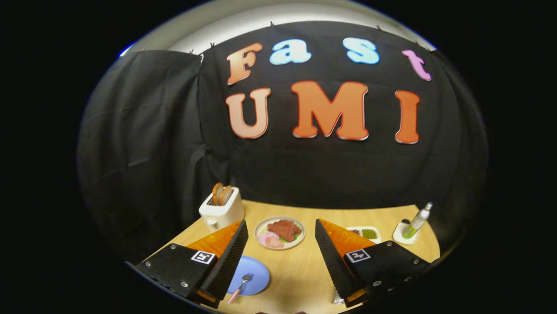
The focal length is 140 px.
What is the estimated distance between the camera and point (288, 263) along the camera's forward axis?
0.343m

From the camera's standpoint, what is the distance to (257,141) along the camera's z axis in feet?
2.574

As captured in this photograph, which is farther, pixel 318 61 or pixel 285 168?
pixel 285 168

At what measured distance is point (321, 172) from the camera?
70.9cm

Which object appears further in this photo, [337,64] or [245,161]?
[245,161]

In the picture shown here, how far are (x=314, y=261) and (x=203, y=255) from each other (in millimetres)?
432

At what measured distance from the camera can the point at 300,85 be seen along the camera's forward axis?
22.13 inches

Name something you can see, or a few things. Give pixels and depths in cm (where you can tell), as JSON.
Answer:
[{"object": "small tray", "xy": [365, 233], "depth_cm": 42.2}, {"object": "blue plate", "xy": [256, 272]}, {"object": "spray bottle", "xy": [417, 220]}, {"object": "wooden table", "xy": [300, 279]}, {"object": "white toaster", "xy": [222, 209], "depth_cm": 43.8}]

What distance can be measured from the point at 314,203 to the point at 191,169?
0.851 meters

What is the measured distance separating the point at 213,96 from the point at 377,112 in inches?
37.34

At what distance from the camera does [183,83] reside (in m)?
0.648

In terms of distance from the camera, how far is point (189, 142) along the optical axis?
82.3 cm

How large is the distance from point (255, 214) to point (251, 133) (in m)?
0.502

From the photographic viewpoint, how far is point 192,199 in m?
0.852

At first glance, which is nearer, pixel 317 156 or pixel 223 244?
pixel 223 244

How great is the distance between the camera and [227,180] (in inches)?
41.82

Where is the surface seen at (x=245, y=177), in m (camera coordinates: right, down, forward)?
(-0.254, 0.114, 0.955)

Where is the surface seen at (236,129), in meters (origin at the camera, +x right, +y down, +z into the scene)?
(-0.274, -0.229, 0.813)
